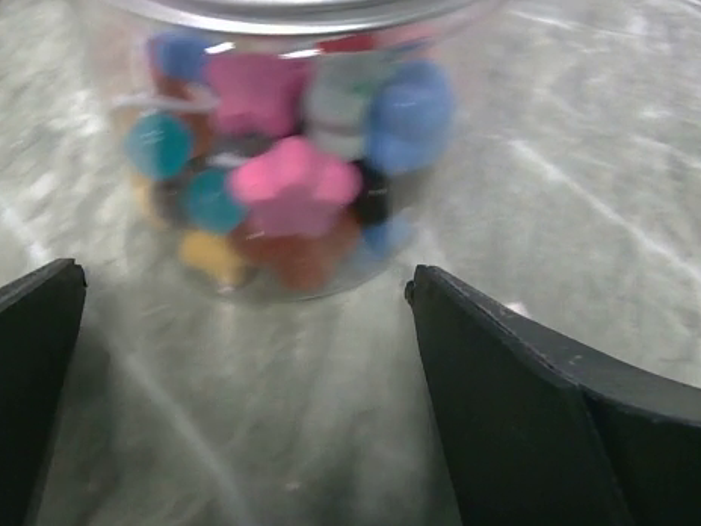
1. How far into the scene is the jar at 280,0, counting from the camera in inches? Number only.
3.2
